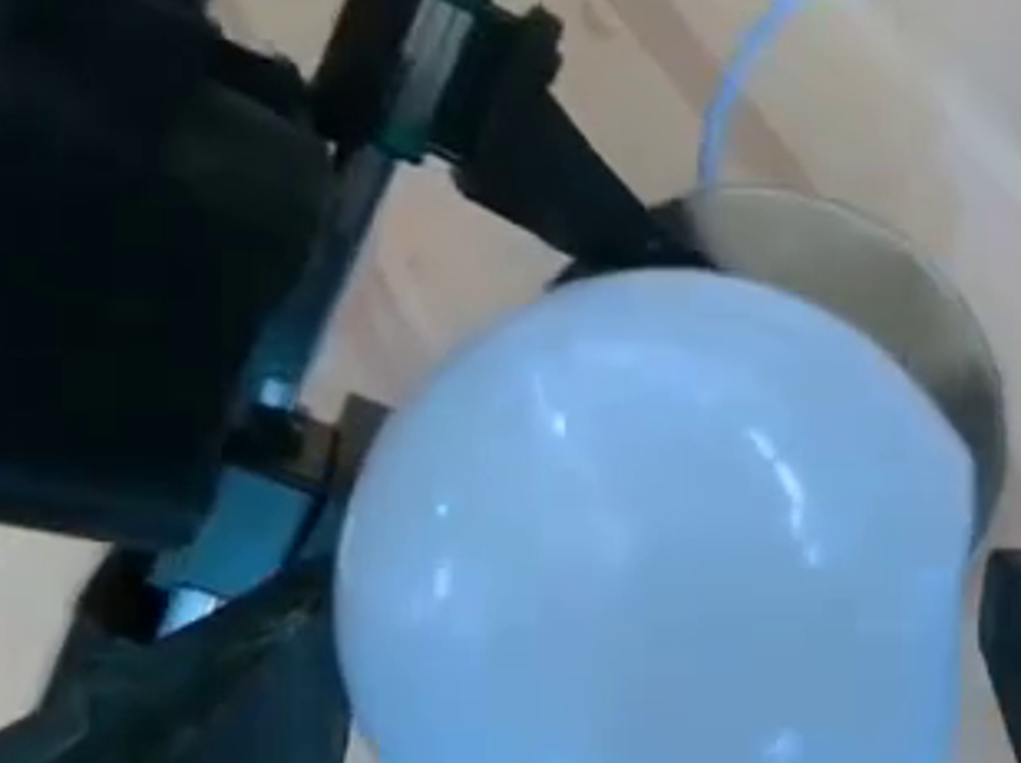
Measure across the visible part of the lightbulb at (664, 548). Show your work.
Real size ≈ 5.4 cm
Edge pixels: (360, 492), (964, 604)
Apparent size = sqrt((964 - 360)^2 + (604 - 492)^2) = 614 px
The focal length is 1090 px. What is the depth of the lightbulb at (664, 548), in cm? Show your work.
Depth = focal length * real size / apparent size = 1090 * 5.4 / 614 = 9.6 cm
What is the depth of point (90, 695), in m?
0.074
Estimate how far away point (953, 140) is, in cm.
25.5
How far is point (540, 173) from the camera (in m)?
0.164
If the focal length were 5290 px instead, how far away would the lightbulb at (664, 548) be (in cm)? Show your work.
Depth = focal length * real size / apparent size = 5290 * 5.4 / 614 = 46.5 cm
